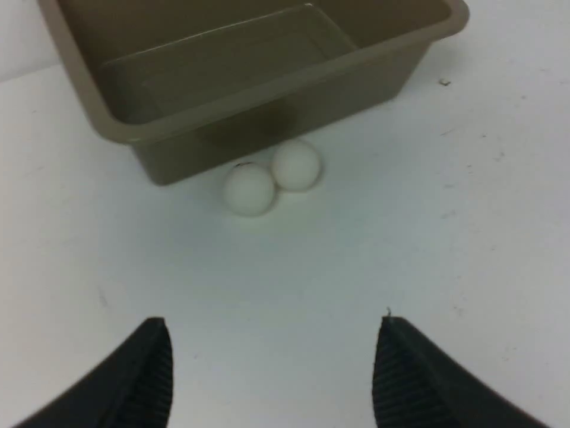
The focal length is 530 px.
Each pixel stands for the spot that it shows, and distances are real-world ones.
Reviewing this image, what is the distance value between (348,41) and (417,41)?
177mm

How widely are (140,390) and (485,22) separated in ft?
2.07

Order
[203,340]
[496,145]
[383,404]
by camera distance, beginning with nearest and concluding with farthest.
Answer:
[383,404]
[203,340]
[496,145]

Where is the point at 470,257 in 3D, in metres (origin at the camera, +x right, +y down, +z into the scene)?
(0.140, 0.033, 0.413)

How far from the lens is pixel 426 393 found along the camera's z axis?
0.09 m

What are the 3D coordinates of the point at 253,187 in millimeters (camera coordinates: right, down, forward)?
(-24, -20, 411)

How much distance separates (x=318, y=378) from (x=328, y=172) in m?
0.18

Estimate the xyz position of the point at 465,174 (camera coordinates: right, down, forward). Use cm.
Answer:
(15.3, -3.4, 46.6)

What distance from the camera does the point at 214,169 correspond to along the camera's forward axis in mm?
447

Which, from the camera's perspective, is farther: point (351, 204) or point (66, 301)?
point (351, 204)

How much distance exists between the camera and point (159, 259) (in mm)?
390

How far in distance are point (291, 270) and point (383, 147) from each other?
156 millimetres

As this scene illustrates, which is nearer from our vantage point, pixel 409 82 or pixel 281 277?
pixel 281 277

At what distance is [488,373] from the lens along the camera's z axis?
356 millimetres

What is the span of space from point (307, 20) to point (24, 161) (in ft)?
1.09

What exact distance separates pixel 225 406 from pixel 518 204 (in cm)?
28.6

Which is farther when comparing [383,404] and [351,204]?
[351,204]

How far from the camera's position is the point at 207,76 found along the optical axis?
1.705 ft

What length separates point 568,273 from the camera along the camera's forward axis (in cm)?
41.0

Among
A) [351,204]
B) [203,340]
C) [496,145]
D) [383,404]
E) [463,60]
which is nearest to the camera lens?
[383,404]

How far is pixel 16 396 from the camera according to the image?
1.058 feet

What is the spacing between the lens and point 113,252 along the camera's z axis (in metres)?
0.39

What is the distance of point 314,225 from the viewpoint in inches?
16.54
